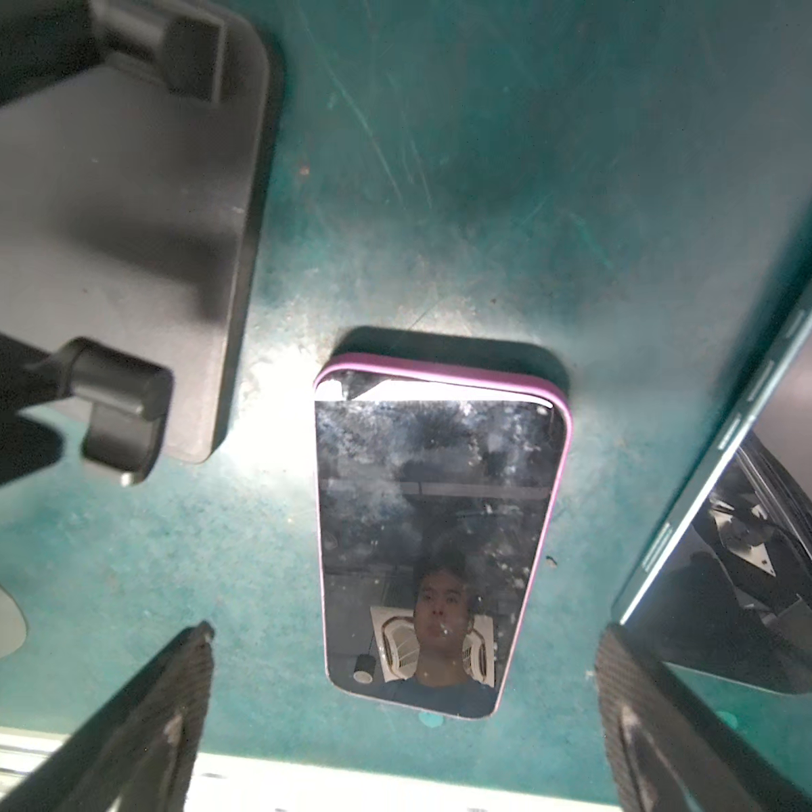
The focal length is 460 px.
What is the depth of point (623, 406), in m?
0.13
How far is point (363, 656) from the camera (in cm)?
18.3
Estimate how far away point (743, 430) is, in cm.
11.5
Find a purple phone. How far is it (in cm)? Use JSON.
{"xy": [441, 444], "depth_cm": 13.1}
